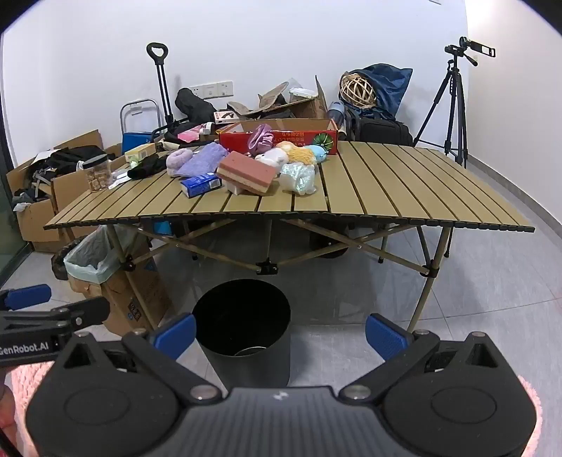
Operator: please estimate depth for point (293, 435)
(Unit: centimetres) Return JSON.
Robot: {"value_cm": 4.2}
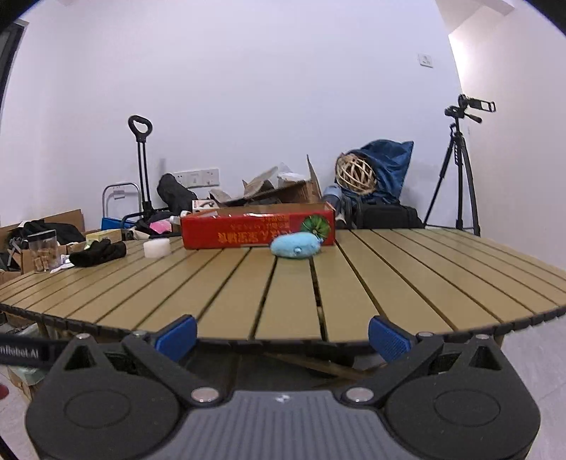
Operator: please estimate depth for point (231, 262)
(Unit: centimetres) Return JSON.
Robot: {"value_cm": 44.8}
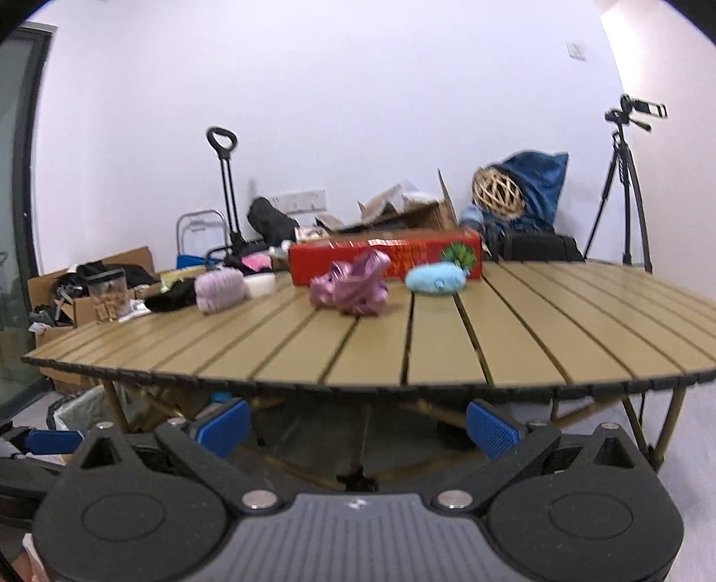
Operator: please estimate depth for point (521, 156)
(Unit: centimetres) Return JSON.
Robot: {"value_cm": 96.4}
